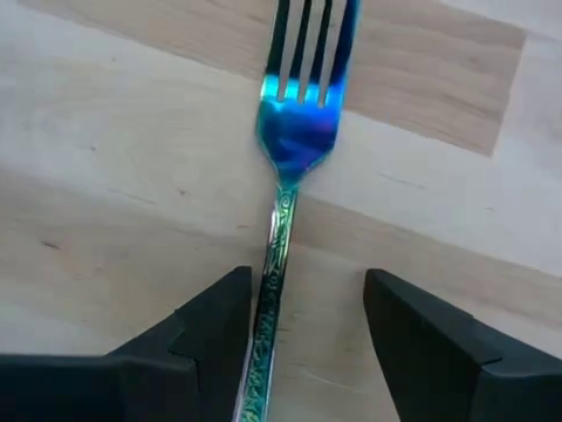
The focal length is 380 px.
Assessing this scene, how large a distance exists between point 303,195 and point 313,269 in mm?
24

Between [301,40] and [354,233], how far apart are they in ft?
0.202

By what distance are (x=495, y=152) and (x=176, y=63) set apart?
0.109m

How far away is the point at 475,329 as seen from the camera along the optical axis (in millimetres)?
67

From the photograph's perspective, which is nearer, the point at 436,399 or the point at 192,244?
the point at 436,399

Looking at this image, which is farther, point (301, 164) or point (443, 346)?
point (301, 164)

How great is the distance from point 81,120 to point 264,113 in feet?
0.189

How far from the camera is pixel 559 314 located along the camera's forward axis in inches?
5.10

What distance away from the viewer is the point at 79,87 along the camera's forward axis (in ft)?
0.380

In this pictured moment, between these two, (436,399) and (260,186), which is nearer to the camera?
(436,399)

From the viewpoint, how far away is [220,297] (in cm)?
7.9

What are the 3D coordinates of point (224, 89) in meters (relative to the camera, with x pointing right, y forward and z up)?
(-0.018, 0.120, 0.039)

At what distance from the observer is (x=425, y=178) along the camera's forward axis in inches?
4.97

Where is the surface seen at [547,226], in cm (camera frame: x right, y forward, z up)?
(8.9, 13.0, -0.5)

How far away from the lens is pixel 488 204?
128 mm

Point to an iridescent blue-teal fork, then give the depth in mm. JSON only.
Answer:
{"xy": [294, 129], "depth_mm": 113}

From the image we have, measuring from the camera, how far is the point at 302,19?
0.377ft

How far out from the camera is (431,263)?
12.6 centimetres
